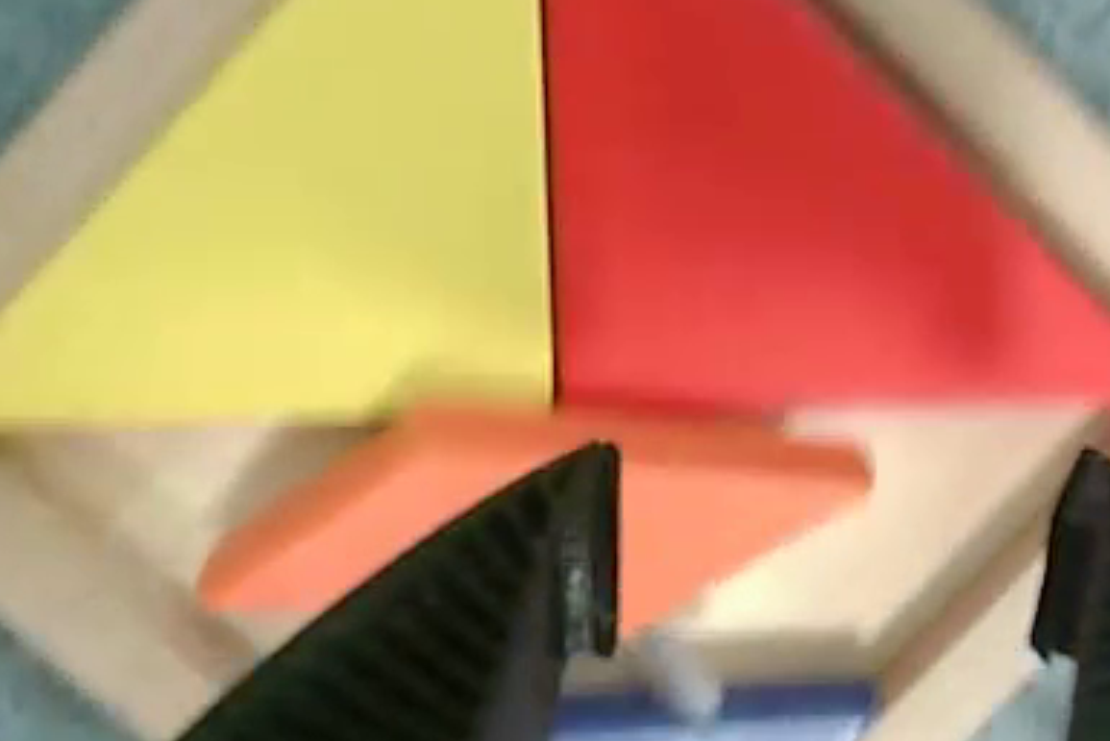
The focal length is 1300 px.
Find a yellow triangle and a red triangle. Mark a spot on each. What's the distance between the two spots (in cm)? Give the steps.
Yellow triangle: pixel (318, 249), depth ~ 13.8 cm
Red triangle: pixel (774, 243), depth ~ 14.0 cm
Difference across the image ~ 4.8 cm
Depth difference = 14.0 - 13.8 = 0.2 cm
Straight-line distance = sqrt(difference across the image**2 + depth difference**2) = sqrt(4.8**2 + 0.2**2) = 4.8 cm
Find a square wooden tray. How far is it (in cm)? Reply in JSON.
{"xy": [76, 537], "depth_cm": 14.5}
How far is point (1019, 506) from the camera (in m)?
0.153
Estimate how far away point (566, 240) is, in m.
0.139
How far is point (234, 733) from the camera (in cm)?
8.4
